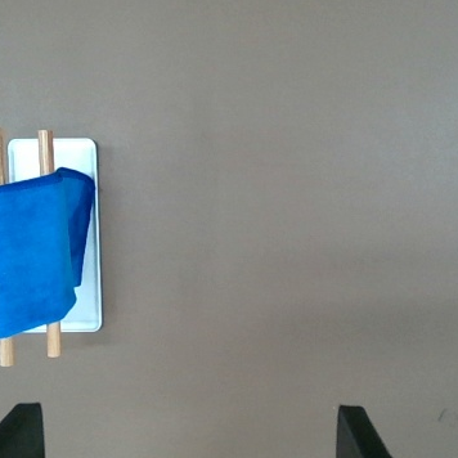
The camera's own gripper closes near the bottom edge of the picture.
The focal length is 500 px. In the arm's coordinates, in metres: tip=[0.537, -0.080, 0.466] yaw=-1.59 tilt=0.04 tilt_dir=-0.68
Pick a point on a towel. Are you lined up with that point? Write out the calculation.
Towel: at (39, 216)
Where the gripper would land: (205, 275)
Offset right in the image ≈ -0.165 m
Offset up in the image ≈ 0.078 m
Image right, in the arm's axes = (cos(yaw), sin(yaw)) = (cos(-1.59), sin(-1.59)) = (-0.019, -1.000)
Image up, in the arm's axes = (-sin(yaw), cos(yaw)) = (1.000, -0.019)
Move = offset right × image right + offset up × image up = -0.165 × (-0.019, -1.000) + 0.078 × (1.000, -0.019) = (0.081, 0.164) m
Goal = tip + move = (0.537, -0.080) + (0.081, 0.164) = (0.618, 0.084) m
Distance to move = √(0.081² + 0.164²) = 0.183 m
Lined up (within 0.02 m)? 0.183 ≥ 0.02, so no
